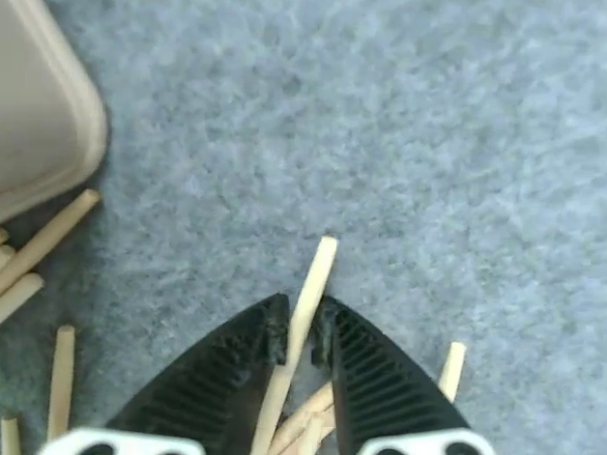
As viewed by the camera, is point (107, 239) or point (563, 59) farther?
point (107, 239)

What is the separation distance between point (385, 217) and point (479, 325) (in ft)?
0.129

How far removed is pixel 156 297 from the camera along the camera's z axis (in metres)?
0.126

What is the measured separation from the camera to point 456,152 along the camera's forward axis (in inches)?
4.05

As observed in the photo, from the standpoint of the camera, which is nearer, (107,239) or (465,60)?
(465,60)

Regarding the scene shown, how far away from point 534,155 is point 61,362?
0.466 ft

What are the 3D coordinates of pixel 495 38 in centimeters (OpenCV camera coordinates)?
(4.2, -4.2, 9.5)

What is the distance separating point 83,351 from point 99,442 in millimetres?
72

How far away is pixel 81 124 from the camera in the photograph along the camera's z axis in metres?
0.106

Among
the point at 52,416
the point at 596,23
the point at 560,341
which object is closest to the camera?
the point at 596,23

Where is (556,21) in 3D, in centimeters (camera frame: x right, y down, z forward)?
(5.4, -4.4, 9.2)

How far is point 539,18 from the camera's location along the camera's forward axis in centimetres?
9.2

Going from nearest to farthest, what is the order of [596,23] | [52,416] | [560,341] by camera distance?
[596,23]
[560,341]
[52,416]

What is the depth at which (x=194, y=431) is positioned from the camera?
0.080 m

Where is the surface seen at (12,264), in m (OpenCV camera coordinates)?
(-0.080, 0.010, 0.122)

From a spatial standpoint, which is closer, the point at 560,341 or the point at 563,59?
the point at 563,59

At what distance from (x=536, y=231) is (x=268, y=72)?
0.249 feet

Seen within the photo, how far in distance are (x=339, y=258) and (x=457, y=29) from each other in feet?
0.199

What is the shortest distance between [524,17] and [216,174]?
7.9cm

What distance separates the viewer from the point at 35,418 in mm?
145

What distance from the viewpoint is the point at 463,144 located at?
4.02 inches

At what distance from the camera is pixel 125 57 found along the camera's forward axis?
10.7cm

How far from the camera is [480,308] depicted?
0.114 metres
